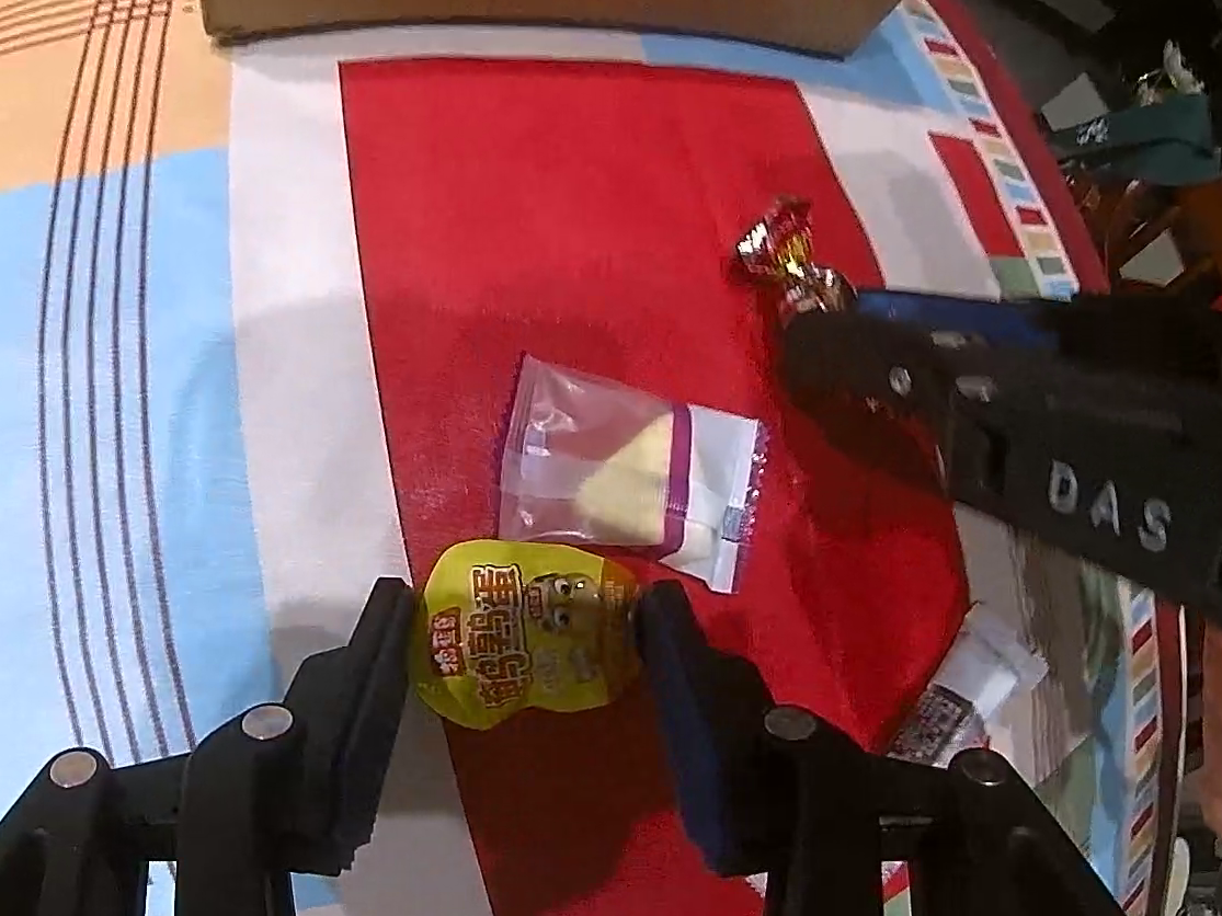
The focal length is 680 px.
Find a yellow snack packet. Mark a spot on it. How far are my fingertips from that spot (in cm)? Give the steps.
Where the fingertips would meet: pixel (526, 603), depth ≈ 13.1 cm
Yellow snack packet: pixel (520, 623), depth ≈ 11.6 cm
Forward = object depth - fingertip depth = 11.6 - 13.1 = -1.5 cm
Right of the fingertips ≈ -0.1 cm
Down from the fingertips ≈ 0.0 cm
Total distance = √(forward² + right² + down²) = √((-1.5)² + (-0.1)² + 0.0²) = 1.5 cm
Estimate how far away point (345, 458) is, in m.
0.139
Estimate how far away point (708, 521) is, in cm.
14.8
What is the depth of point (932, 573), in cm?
17.0
